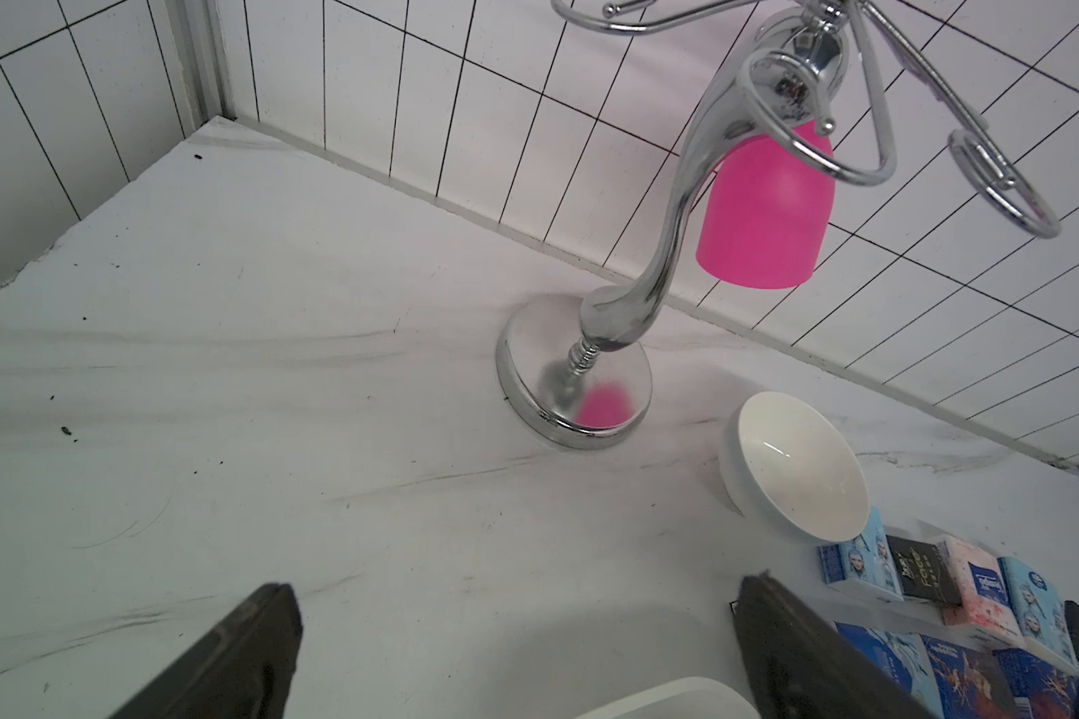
1. Which side of the photo is the small white bowl located at (x=790, y=470) on, left or right?
right
2. Should the operator aim the camera further right or left to push the small white bowl located at (x=790, y=470) out of the frame sooner?
left
